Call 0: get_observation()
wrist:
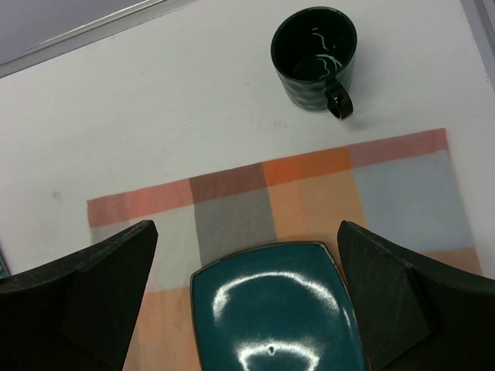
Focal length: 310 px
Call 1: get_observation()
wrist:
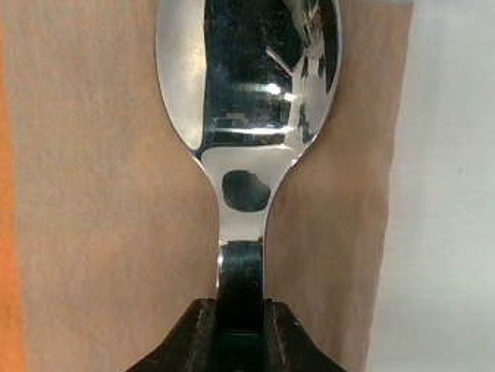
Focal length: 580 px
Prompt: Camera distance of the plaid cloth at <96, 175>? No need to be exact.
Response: approx. 0.14 m

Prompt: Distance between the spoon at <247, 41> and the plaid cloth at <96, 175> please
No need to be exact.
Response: approx. 0.05 m

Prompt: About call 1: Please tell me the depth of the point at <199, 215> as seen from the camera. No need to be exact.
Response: approx. 0.15 m

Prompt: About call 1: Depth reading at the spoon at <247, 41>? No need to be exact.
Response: approx. 0.12 m

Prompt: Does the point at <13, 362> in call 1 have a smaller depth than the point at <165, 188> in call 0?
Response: yes

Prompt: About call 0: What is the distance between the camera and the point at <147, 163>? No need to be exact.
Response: approx. 0.44 m

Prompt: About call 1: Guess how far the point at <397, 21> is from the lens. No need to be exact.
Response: approx. 0.15 m

